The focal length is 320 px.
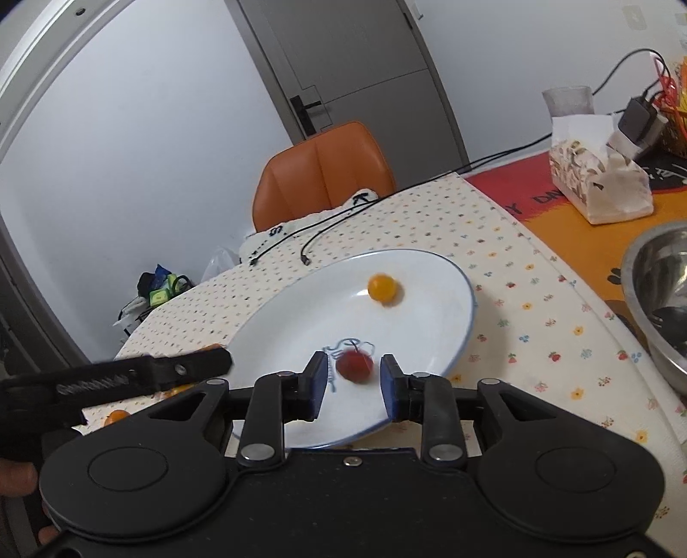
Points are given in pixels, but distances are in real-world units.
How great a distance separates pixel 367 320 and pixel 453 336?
101 mm

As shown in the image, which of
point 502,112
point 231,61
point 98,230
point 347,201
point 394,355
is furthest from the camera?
point 98,230

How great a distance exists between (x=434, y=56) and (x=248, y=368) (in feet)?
5.769

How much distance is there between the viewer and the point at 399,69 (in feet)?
4.688

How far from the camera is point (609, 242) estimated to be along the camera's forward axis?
0.736 feet

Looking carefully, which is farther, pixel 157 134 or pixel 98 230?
pixel 98 230

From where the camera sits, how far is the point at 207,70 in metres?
1.347

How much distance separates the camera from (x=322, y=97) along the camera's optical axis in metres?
1.487

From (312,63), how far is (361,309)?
64.09 inches

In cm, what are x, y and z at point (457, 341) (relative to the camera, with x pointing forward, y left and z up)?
(17.0, -5.8, -3.2)

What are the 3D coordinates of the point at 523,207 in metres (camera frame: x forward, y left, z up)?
(0.345, -0.208, 0.092)

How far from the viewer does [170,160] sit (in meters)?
1.564

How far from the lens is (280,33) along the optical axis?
1.287 m

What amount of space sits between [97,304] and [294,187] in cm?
217.2

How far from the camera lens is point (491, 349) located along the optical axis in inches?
7.79

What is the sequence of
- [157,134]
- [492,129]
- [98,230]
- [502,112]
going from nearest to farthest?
1. [502,112]
2. [492,129]
3. [157,134]
4. [98,230]

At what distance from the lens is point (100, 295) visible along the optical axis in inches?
75.50

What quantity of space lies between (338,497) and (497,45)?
1.243 m

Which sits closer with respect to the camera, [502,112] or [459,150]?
[502,112]

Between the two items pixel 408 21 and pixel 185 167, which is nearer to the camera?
pixel 408 21

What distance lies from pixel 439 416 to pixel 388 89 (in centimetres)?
177.8

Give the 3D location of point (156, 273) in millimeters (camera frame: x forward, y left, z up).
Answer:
(1778, 1266, 63)

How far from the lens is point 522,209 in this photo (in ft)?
1.127
